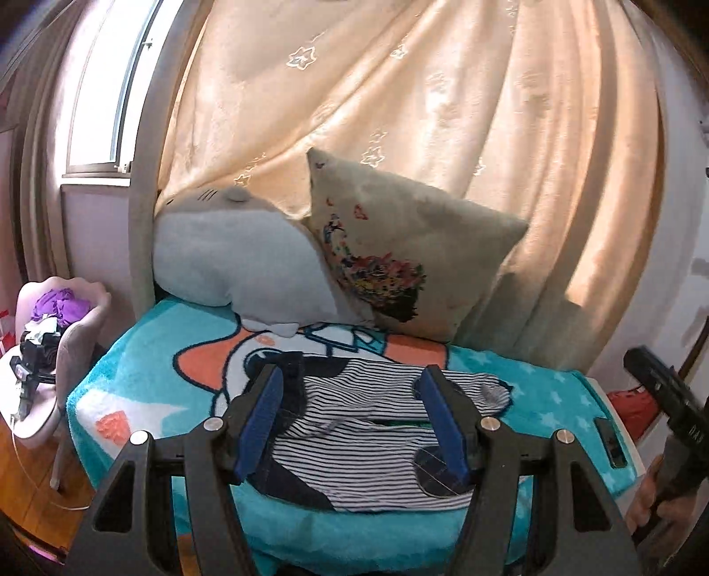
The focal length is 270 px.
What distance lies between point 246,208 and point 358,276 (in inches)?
9.03

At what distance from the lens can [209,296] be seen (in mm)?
445

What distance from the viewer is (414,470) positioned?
0.920ft

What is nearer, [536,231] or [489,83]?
[489,83]

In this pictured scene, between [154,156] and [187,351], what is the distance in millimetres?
352

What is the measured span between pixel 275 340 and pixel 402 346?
0.789 feet

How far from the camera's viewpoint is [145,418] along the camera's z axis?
0.240m

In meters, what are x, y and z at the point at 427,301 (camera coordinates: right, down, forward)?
(0.133, 0.008, 0.469)

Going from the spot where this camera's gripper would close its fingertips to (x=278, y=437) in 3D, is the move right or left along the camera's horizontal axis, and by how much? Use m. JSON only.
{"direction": "left", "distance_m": 0.086}

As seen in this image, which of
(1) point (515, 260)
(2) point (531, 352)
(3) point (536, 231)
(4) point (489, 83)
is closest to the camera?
(4) point (489, 83)

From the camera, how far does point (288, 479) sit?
0.242m

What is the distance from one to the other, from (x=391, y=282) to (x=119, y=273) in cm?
86.1

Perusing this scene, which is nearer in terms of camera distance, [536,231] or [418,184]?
[418,184]

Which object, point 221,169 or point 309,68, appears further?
point 221,169

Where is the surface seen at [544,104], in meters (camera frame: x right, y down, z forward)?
(0.372, -0.374, 0.327)

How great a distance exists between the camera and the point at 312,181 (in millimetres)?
413

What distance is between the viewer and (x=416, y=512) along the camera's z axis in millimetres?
235

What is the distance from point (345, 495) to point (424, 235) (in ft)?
1.210

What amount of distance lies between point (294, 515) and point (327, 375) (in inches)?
8.39

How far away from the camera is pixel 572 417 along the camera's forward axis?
41.9 cm

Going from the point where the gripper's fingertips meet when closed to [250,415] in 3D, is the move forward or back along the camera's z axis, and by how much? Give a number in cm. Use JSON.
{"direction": "back", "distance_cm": 5.1}

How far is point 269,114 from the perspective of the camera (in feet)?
1.152

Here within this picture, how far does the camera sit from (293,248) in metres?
0.440

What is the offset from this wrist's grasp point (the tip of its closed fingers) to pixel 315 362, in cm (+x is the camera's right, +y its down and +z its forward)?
(-5.7, 6.5, 27.8)

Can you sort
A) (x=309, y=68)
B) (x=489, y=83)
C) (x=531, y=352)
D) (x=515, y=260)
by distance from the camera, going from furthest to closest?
(x=531, y=352)
(x=515, y=260)
(x=489, y=83)
(x=309, y=68)

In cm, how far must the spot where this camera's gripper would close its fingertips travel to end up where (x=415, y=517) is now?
24.8

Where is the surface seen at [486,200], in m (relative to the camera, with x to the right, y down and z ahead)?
(0.263, -0.190, 0.466)
